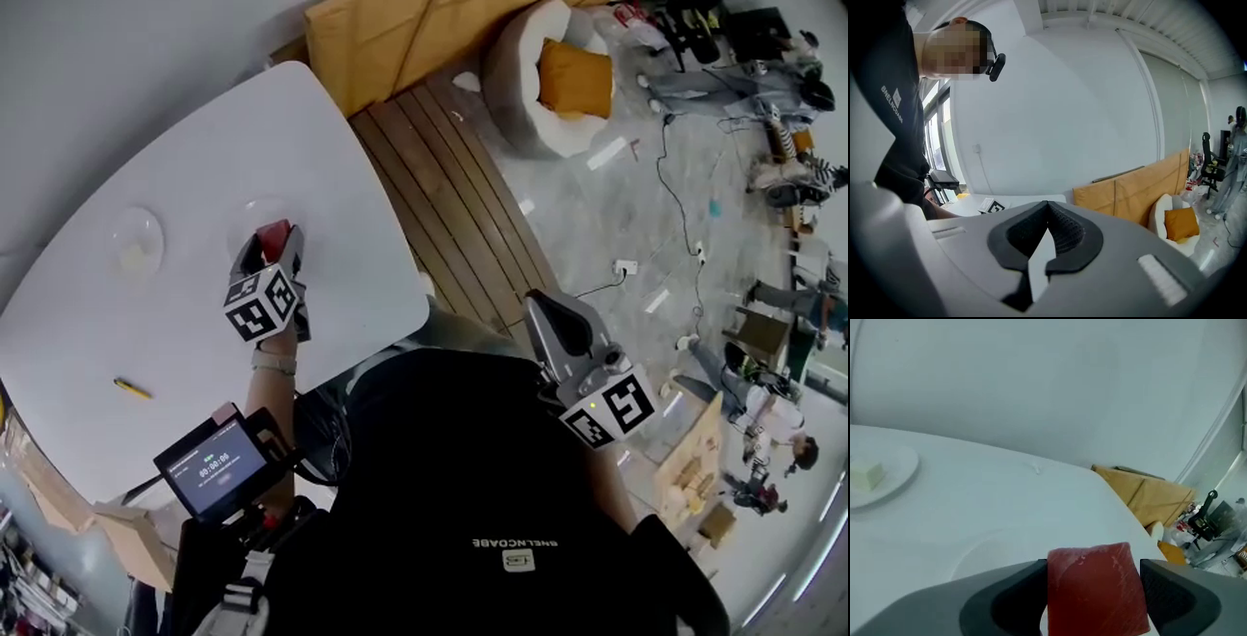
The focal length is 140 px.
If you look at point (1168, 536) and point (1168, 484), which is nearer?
point (1168, 484)

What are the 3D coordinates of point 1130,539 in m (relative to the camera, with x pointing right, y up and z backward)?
(0.143, -0.112, -0.217)

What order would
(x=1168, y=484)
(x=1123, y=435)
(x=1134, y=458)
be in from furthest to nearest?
(x=1168, y=484)
(x=1134, y=458)
(x=1123, y=435)

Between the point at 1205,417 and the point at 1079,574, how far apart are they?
1257mm

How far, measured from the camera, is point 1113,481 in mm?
587

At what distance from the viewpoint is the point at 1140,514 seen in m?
0.905

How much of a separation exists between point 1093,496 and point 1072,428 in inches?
11.46

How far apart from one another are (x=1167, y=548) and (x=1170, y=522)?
668 mm

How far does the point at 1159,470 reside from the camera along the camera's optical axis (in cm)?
78.6

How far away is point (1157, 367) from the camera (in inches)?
15.47

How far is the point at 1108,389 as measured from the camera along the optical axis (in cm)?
43.3

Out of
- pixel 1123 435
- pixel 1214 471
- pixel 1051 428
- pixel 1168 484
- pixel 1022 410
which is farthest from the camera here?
pixel 1214 471

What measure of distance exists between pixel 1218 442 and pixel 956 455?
2.573 metres

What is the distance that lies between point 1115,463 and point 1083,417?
294mm

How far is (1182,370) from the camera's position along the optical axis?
1.308ft

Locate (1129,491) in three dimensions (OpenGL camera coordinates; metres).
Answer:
(0.413, -0.071, -0.672)

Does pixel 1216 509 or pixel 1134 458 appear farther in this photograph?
pixel 1216 509

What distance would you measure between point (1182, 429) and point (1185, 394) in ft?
0.765

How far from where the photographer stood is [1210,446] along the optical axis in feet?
3.524

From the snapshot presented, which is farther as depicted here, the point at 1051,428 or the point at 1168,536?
the point at 1168,536

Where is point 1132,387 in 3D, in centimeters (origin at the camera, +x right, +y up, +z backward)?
(28.8, 34.9, -43.6)

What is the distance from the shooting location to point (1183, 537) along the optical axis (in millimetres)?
1246

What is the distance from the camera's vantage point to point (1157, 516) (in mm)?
1101
